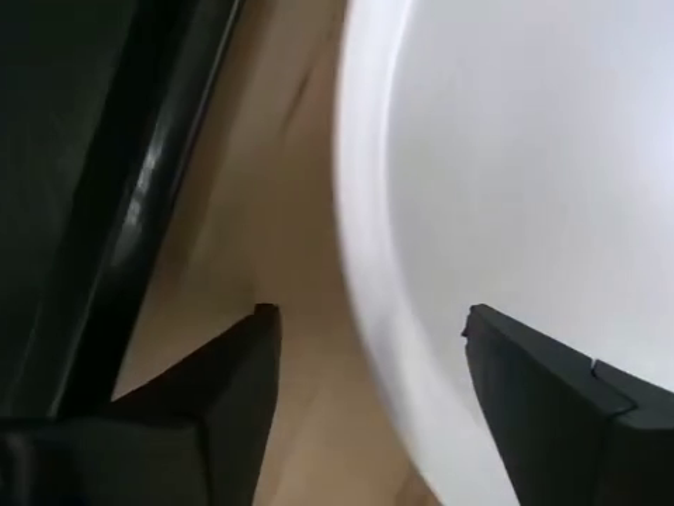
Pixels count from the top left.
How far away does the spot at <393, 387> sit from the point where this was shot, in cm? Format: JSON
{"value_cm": 12.2}
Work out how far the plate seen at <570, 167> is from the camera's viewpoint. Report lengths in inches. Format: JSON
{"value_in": 5.0}
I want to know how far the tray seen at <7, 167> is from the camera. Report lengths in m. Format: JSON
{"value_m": 0.099}
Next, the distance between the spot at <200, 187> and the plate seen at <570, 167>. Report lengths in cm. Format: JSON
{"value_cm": 10.1}
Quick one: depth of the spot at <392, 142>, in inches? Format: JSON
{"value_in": 4.5}
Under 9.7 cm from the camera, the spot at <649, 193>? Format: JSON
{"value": false}
